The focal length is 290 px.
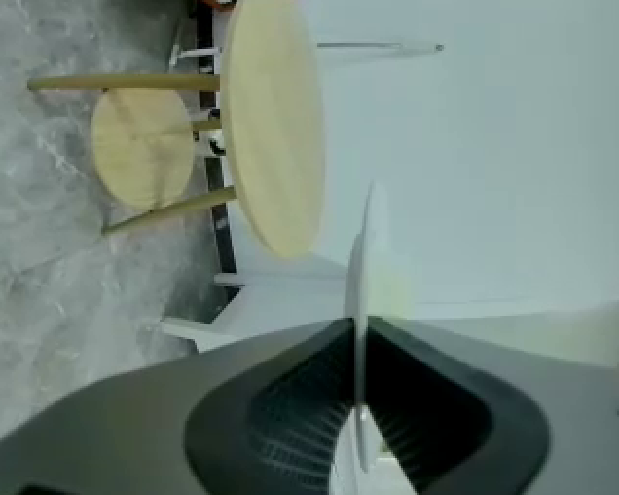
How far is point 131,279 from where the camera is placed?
3.331ft

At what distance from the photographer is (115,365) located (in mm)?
946

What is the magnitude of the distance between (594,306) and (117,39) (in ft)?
7.683

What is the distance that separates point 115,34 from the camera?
0.763 metres

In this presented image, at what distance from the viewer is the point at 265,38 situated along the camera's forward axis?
1.325 feet

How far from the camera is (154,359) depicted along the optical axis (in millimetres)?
1120

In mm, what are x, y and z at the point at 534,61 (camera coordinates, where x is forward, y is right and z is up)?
(790, 883, 705)

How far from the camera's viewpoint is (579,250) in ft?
3.332

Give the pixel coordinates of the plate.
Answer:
(361,248)

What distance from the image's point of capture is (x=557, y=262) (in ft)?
3.496

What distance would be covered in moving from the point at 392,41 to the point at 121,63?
1017 mm

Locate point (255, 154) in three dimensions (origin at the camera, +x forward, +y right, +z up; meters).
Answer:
(0.408, -0.079, 0.130)

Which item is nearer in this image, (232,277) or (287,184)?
(287,184)

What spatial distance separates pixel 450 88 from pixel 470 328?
1.056 metres

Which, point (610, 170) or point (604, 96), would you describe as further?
point (610, 170)

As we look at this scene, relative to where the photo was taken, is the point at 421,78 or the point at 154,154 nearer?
the point at 154,154

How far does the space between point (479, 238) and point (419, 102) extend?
0.638 metres

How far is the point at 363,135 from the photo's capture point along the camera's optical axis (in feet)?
3.641
